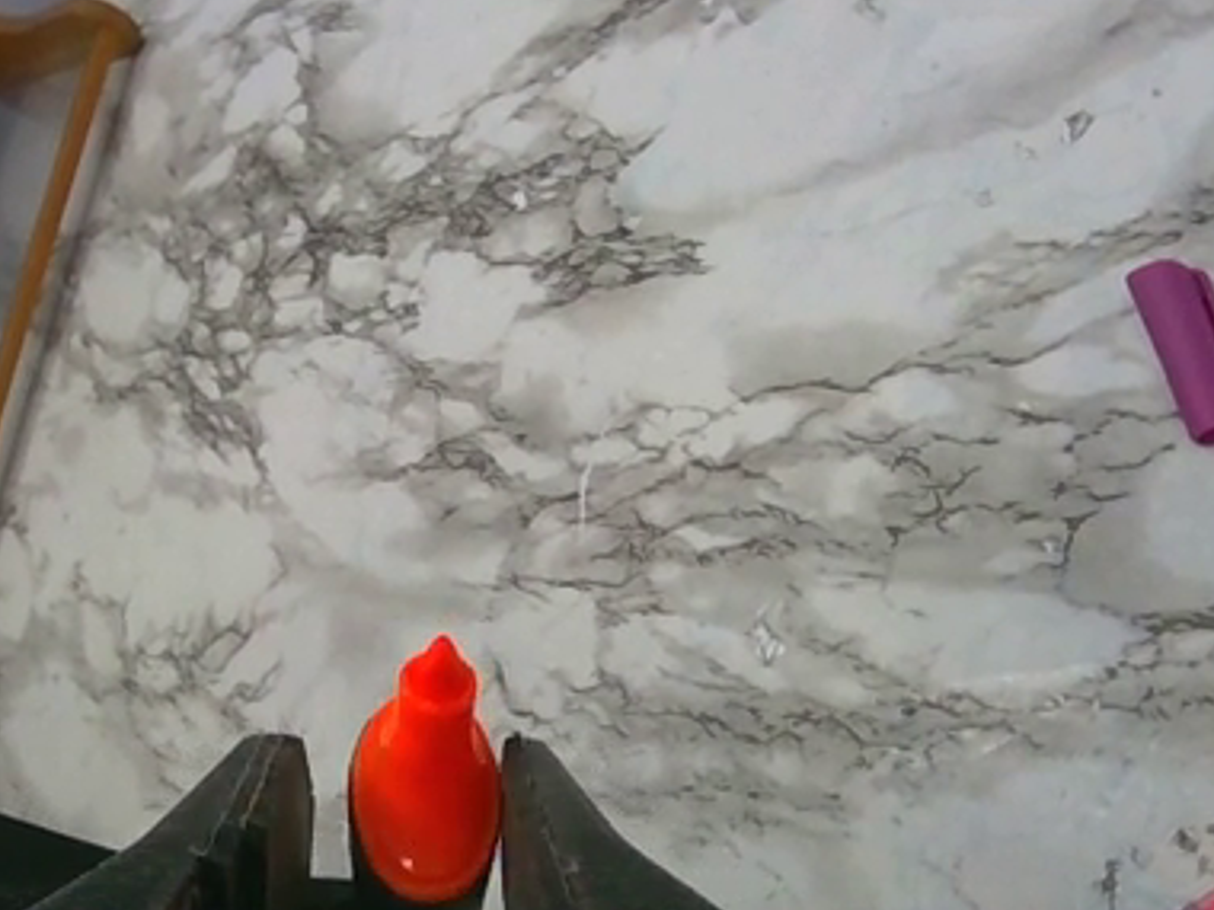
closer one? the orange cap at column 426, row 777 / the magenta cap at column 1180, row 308 The orange cap.
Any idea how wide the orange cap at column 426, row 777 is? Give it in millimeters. 15 millimeters.
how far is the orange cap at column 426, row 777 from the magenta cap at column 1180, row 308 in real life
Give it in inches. 8.8 inches.
